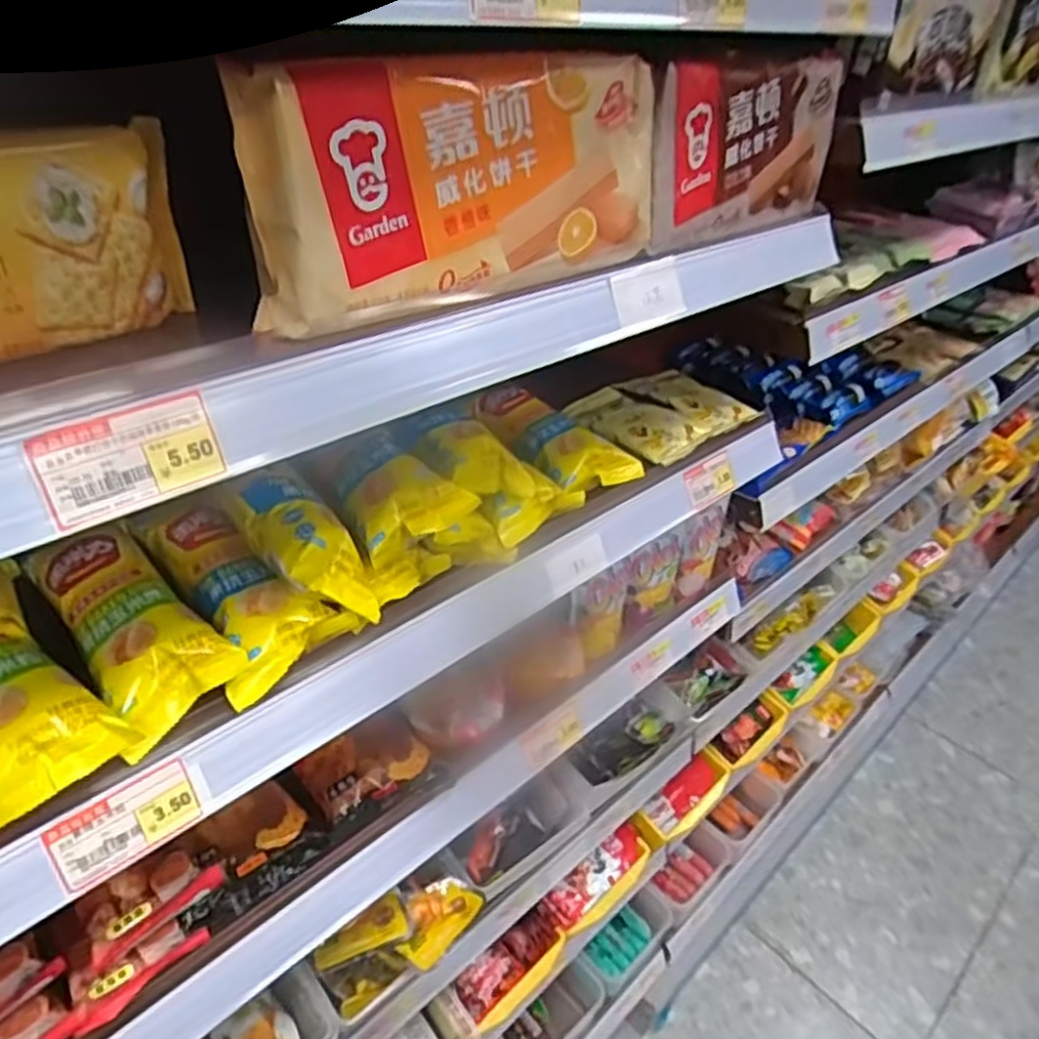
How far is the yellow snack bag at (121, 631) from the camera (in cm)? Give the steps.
Edges: (35, 552), (181, 719)
Actual size ≈ 13.3 cm
Size in the image = √((181 - 35)² + (719 - 552)²) = 222 px
Focal length ≈ 770 px
Distance = focal length · actual size / size in the image = 770 · 13.3 / 222 = 46.1 cm
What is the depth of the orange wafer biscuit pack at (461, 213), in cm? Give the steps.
Edges: (247, 205), (652, 191)
Actual size ≈ 22.4 cm
Size in the image = √((652 - 247)² + (205 - 191)²) = 405 px
Distance = focal length · actual size / size in the image = 770 · 22.4 / 405 = 42.6 cm
